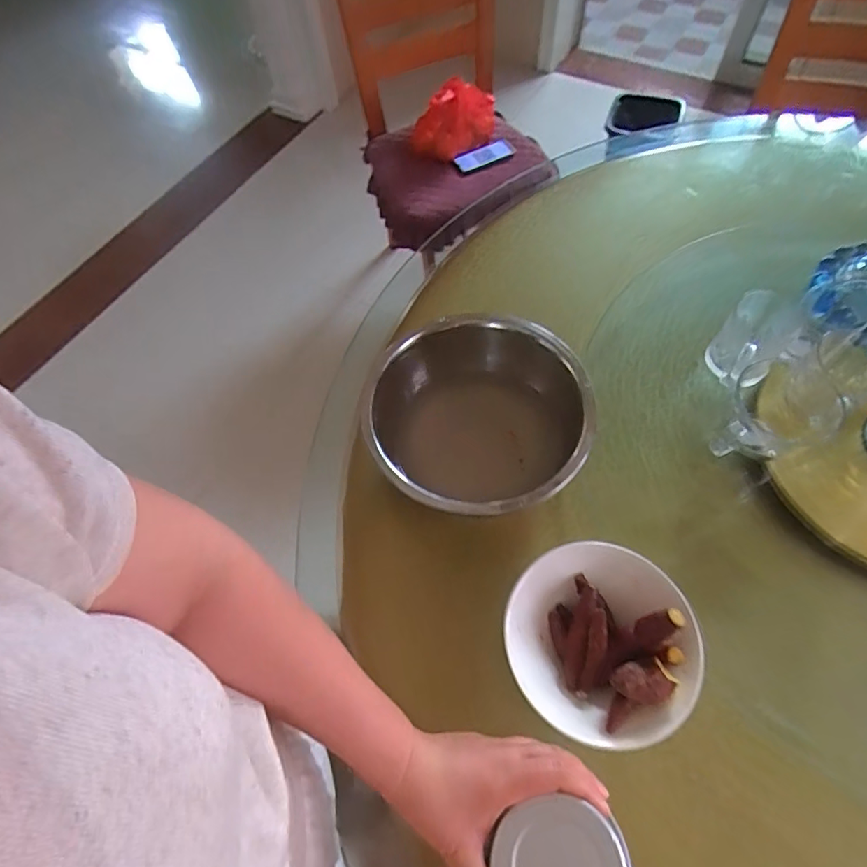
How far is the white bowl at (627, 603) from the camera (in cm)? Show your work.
Edge pixels: (604, 541), (604, 749)
Real span ~ 20.2 cm
Apparent span = 749 - 541 = 208 px
Focal length ~ 510 px
Distance = focal length * real span / apparent span = 510 * 20.2 / 208 = 49.5 cm
